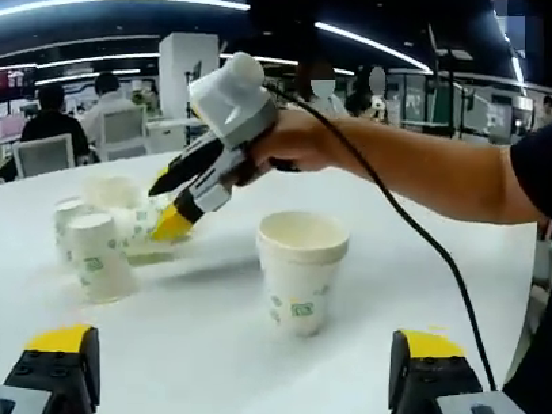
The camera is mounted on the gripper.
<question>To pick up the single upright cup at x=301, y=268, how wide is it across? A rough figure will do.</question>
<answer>0.06 m.</answer>
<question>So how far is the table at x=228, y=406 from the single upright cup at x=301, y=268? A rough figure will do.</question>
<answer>0.11 m.</answer>
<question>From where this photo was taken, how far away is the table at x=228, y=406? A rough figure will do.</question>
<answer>0.16 m.</answer>
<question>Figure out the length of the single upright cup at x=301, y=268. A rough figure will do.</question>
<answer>0.10 m.</answer>
